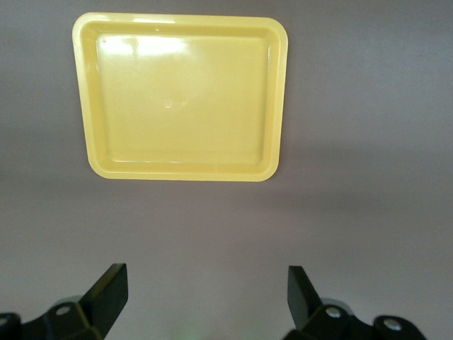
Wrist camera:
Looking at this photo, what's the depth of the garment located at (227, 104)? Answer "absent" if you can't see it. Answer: absent
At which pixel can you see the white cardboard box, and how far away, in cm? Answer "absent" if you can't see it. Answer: absent
